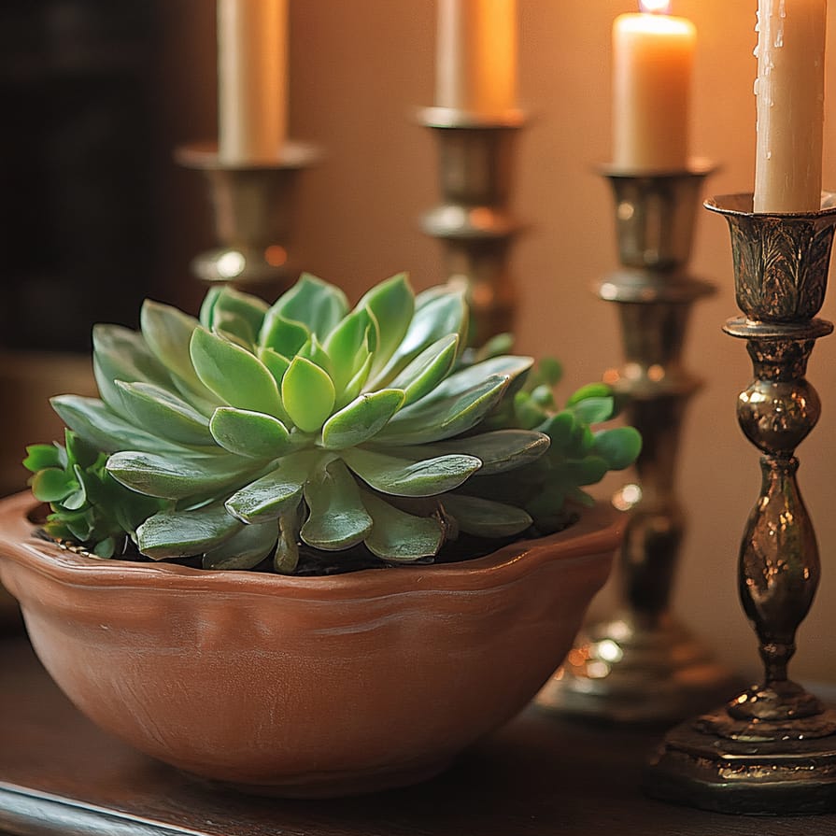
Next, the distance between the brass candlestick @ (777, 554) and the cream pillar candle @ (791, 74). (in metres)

0.158 metres

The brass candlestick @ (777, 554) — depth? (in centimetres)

85.0 centimetres

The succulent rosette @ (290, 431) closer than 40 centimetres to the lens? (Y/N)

N

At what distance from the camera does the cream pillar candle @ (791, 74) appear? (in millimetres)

823 millimetres

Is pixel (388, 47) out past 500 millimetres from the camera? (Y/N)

Y

